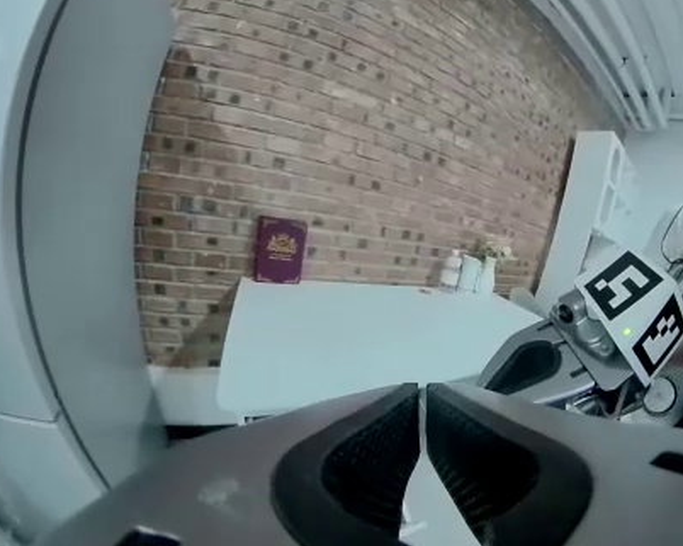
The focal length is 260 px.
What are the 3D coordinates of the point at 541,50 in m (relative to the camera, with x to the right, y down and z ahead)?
(1.031, -1.299, 0.853)

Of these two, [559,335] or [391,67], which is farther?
[391,67]

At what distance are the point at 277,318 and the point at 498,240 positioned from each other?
99.4 centimetres

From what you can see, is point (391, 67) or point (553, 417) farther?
point (391, 67)

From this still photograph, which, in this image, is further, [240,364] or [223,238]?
[223,238]

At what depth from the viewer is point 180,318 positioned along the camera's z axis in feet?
2.870

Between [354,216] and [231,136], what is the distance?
1.584 feet

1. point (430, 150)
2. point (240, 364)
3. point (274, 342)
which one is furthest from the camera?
point (430, 150)

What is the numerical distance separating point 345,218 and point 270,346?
1.744 ft

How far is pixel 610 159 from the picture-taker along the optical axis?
872 millimetres

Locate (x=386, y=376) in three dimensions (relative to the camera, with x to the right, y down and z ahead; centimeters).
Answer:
(8.7, 22.0, 51.7)

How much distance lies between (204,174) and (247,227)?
0.686ft

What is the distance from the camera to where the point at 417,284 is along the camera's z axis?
111.3 cm

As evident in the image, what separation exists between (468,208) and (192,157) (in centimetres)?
109.2

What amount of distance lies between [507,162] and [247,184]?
1177 mm

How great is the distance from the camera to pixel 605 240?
4.268 feet

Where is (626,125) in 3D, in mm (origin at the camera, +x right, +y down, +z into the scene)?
(2669, -1507, 1261)

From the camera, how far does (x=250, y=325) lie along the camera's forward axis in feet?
2.055

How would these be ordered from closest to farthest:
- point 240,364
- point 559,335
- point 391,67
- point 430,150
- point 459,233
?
point 559,335
point 240,364
point 391,67
point 430,150
point 459,233

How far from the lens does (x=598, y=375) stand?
117mm

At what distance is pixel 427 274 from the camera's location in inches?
43.73

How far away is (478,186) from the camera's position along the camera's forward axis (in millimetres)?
1033

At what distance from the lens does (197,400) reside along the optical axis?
93.4 centimetres
